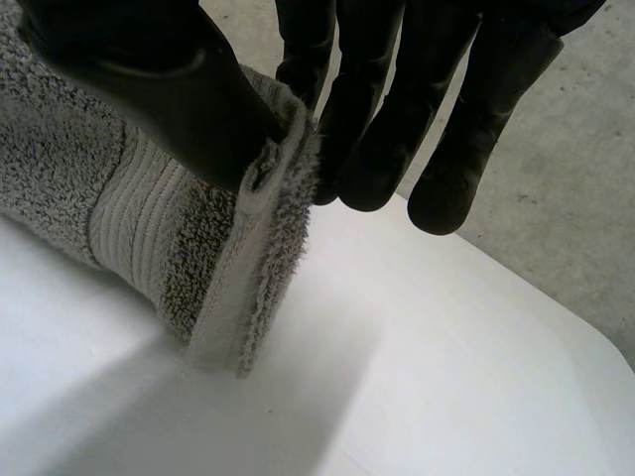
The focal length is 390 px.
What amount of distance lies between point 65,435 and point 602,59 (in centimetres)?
70.0

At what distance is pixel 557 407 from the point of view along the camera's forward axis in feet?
1.032

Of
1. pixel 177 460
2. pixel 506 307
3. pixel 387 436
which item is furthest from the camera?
pixel 506 307

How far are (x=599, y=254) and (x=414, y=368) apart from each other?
502mm

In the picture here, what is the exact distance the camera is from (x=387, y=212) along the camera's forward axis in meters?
0.551

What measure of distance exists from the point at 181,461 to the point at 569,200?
2.100 feet

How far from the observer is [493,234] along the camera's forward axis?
640 mm

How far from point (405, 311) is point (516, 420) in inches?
4.10

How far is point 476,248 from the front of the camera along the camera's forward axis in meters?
0.652

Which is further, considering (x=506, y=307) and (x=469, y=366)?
(x=506, y=307)

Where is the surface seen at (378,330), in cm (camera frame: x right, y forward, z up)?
(4.4, 26.8, -6.6)

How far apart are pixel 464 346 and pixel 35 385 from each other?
28.5 centimetres

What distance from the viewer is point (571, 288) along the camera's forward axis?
0.613 m

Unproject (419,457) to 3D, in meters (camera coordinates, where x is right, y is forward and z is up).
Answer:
(0.053, 0.194, -0.111)

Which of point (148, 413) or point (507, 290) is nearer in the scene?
point (148, 413)

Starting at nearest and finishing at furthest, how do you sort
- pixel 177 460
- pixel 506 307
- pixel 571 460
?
pixel 177 460
pixel 571 460
pixel 506 307

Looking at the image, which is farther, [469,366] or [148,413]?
[469,366]

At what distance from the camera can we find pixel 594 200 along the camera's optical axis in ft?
1.885

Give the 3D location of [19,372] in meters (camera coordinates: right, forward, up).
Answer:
(-0.099, 0.131, -0.046)

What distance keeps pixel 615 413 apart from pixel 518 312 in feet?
0.422

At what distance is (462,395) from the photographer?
0.843 ft

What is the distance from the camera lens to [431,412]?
22.6 centimetres

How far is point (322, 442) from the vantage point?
0.564 ft
